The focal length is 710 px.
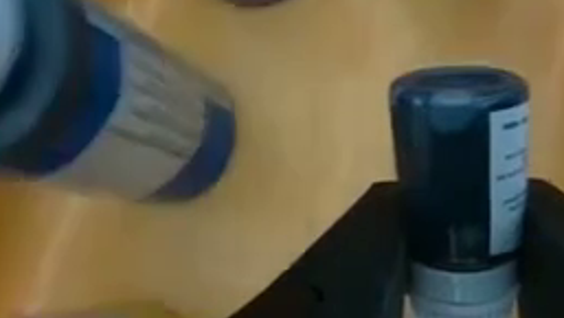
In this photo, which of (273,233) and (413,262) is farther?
(273,233)

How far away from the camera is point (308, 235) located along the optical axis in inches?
6.58

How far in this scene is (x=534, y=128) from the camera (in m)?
0.155

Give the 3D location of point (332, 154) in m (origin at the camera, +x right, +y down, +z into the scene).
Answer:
(0.012, -0.001, 0.168)

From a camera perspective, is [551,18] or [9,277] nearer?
[551,18]

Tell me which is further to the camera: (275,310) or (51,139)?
(51,139)

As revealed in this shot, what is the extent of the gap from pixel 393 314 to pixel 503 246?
19mm

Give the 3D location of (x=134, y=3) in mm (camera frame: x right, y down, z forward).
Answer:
(-37, -40, 185)

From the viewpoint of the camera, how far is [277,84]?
174mm

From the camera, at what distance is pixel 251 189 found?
173mm

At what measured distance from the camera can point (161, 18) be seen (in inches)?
7.29

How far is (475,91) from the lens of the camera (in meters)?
0.083

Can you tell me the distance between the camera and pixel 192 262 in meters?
0.174

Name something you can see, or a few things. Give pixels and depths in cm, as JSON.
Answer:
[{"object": "small dark vial", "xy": [457, 185], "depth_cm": 8.6}]

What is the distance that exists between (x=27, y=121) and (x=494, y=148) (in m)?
0.065

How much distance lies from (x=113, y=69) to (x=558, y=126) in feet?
0.315

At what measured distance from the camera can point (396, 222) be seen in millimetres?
90
